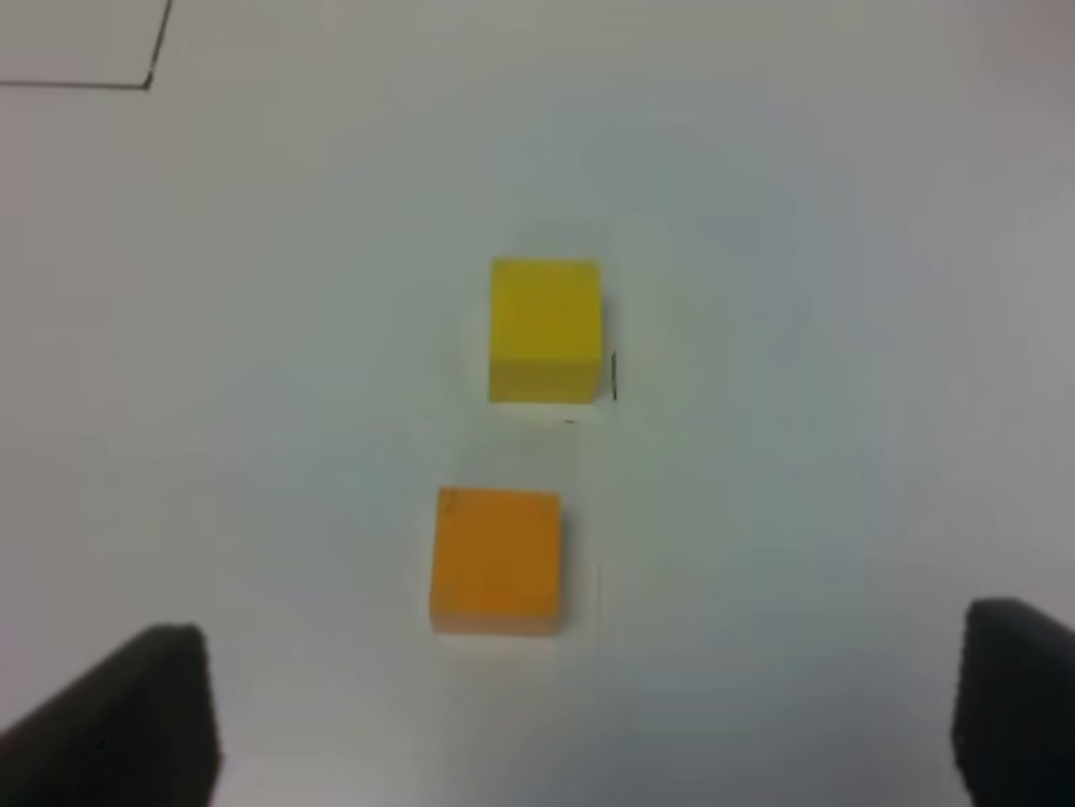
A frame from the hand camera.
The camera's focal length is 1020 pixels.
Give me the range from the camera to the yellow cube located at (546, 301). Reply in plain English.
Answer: From the lens, the yellow cube located at (546, 301) is about 36.1cm away.
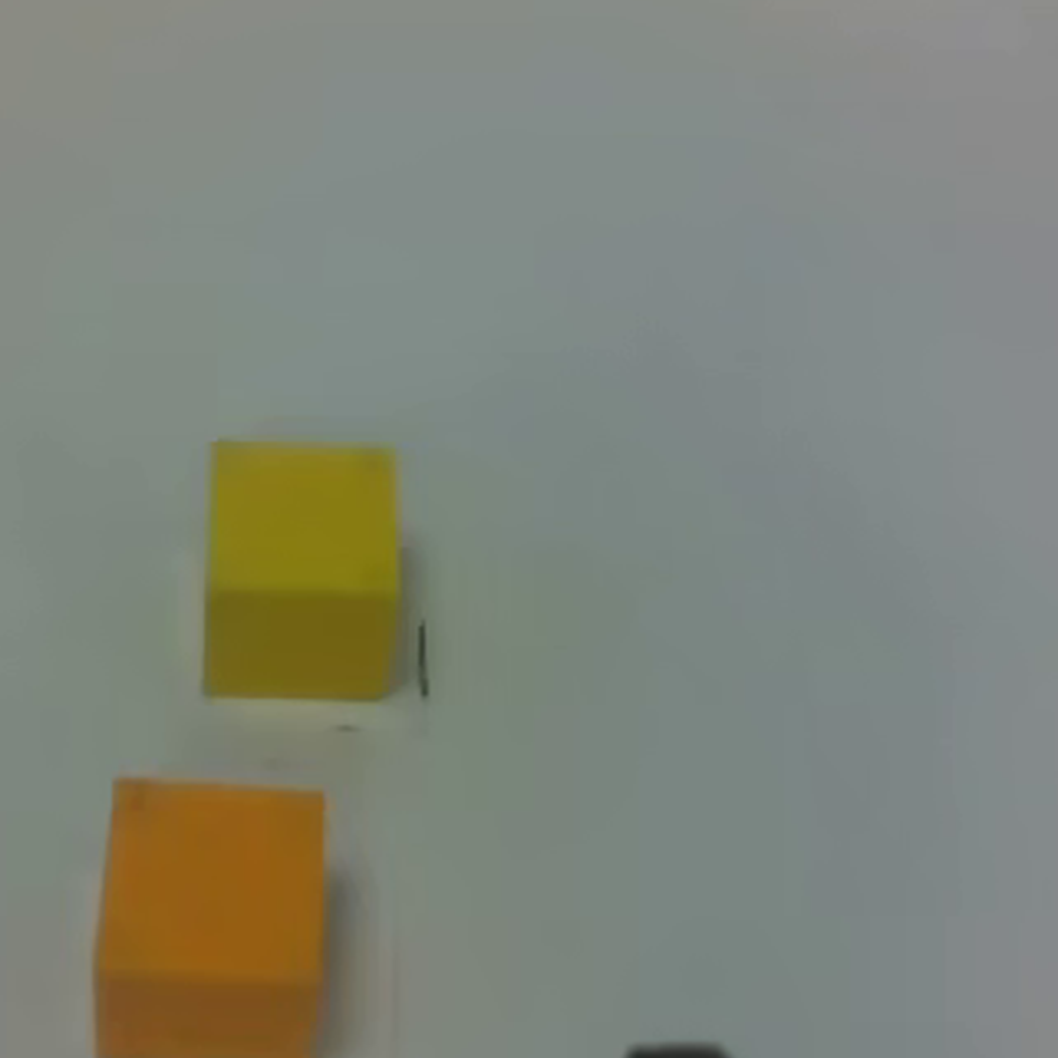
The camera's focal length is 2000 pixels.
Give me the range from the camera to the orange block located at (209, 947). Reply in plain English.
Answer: From the lens, the orange block located at (209, 947) is about 35.9cm away.
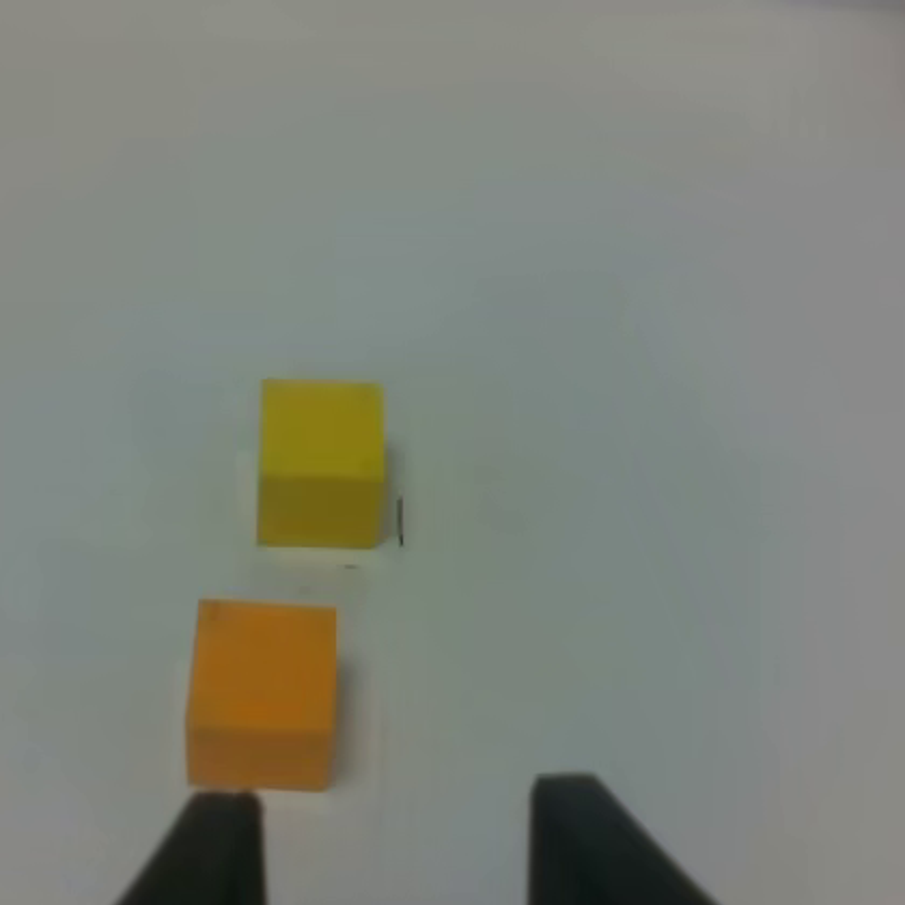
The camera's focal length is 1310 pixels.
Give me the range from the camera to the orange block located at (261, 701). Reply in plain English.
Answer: From the lens, the orange block located at (261, 701) is about 36.1cm away.
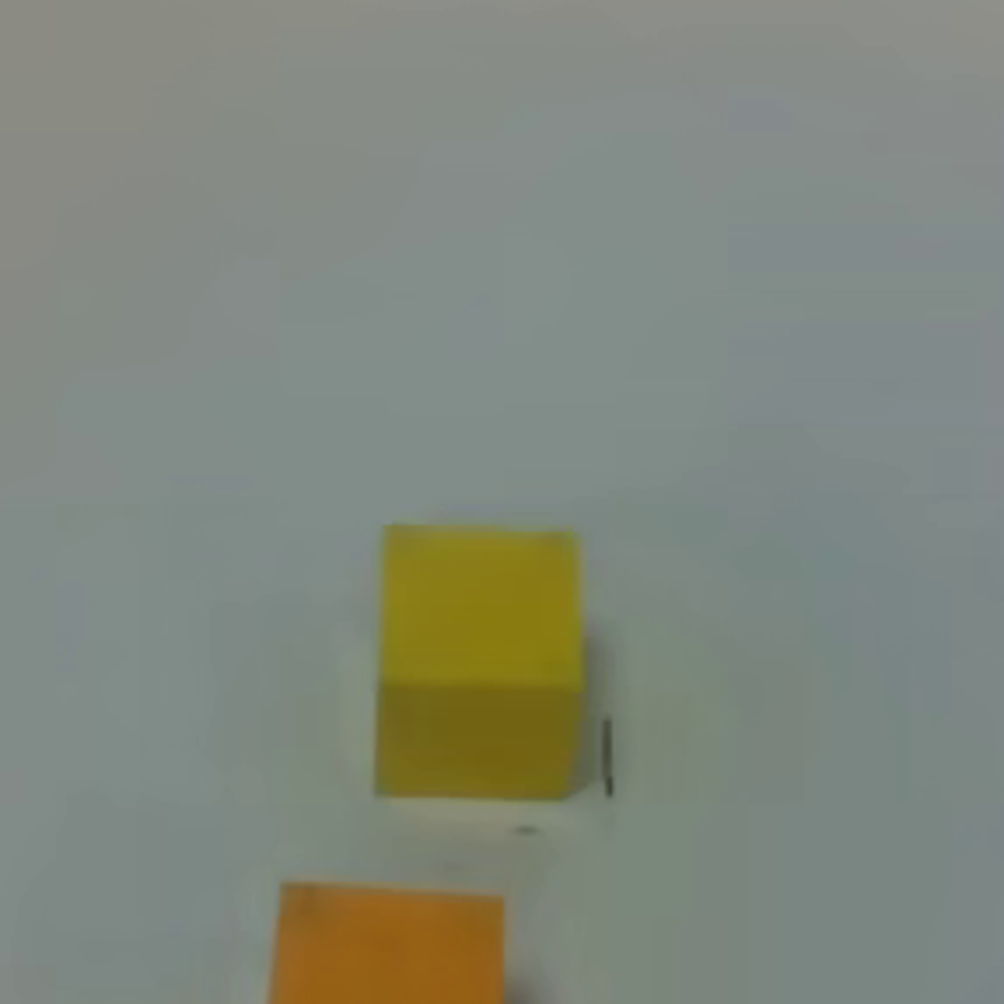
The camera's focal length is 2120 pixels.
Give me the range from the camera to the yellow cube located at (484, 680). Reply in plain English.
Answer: From the lens, the yellow cube located at (484, 680) is about 41.4cm away.
